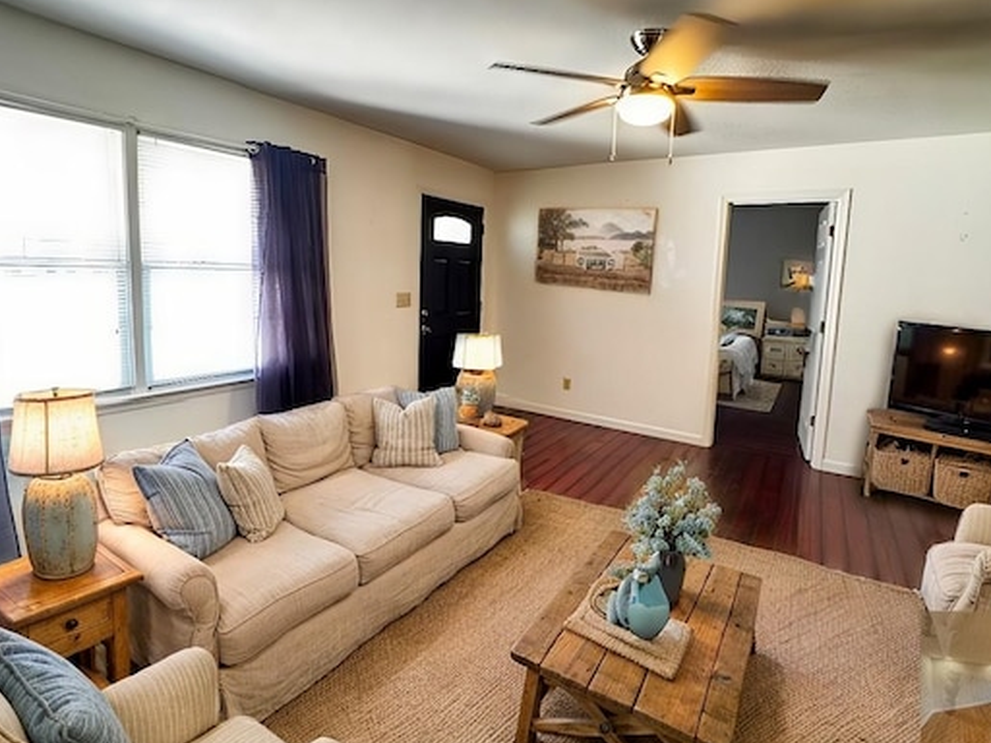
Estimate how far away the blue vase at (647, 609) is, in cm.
162.8
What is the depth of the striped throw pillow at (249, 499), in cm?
211.9
